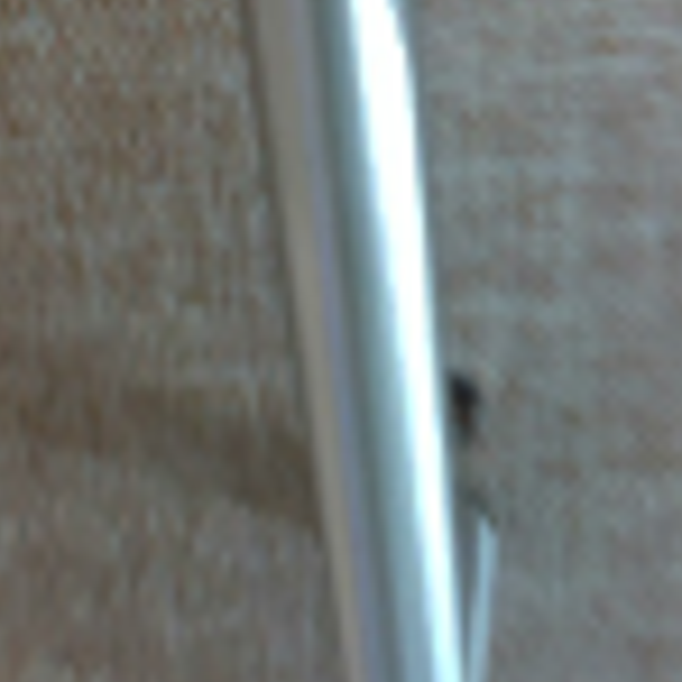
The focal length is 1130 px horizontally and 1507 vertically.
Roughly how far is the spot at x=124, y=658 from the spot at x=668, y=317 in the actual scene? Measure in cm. Looks like 7.8 centimetres.
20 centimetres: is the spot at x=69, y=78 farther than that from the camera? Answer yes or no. No.
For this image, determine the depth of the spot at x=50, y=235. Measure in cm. Somewhere near 12.0 centimetres.
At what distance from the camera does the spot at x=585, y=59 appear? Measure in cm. It's about 10.6 centimetres away.
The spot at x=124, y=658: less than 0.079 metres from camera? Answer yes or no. No.
